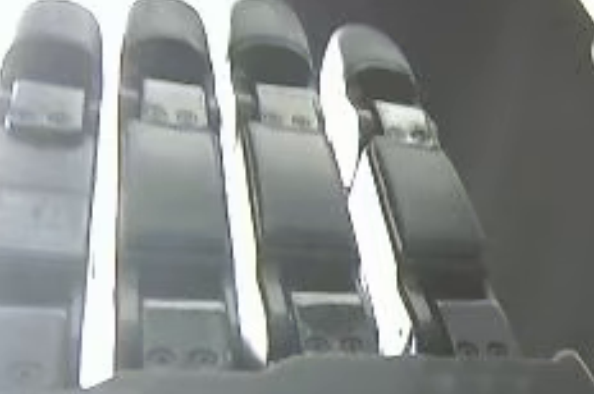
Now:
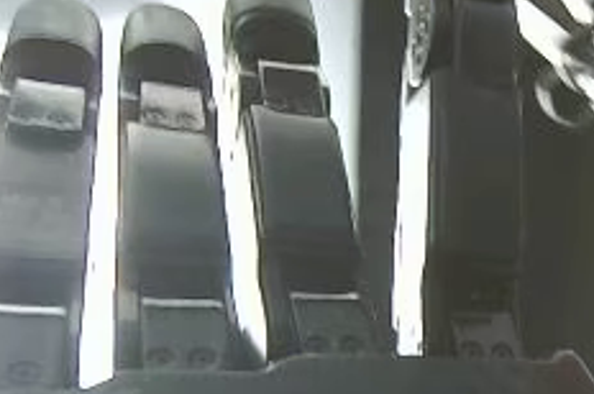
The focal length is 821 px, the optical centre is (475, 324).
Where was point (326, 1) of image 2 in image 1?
out of view
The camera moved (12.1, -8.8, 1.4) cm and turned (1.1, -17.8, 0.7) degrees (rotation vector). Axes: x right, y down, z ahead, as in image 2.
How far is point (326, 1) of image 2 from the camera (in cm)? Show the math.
Same point in image 1: out of view, so can't triangulate
Depth by eye ≈ 55.6 cm
